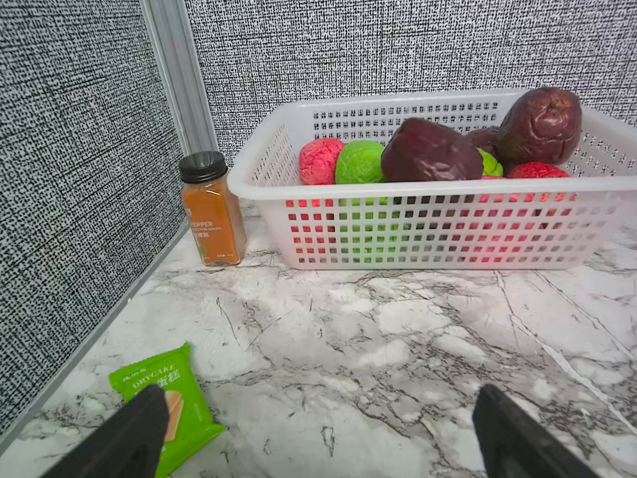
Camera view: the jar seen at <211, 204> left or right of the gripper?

left

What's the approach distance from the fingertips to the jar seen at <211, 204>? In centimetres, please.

20.3 cm

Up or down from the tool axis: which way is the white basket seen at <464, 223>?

down

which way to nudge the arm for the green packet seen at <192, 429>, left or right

left

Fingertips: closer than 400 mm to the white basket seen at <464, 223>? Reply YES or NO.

YES

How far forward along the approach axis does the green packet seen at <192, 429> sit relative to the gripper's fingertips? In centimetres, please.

5.4 cm

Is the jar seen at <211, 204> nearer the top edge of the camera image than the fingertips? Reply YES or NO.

YES

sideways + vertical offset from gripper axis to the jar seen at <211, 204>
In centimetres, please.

9.4 cm left, 3.1 cm down

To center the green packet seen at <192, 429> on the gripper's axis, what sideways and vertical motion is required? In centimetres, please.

7.3 cm left, 10.3 cm down

